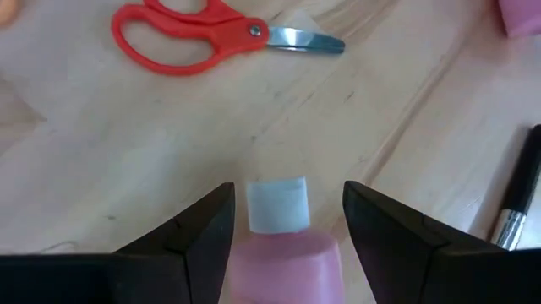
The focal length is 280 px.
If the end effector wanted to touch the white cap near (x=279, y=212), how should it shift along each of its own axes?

Left 0.6cm; down 0.8cm; forward 0.2cm

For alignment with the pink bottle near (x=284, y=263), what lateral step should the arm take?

Left 0.5cm

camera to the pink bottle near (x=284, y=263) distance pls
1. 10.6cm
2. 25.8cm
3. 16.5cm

1

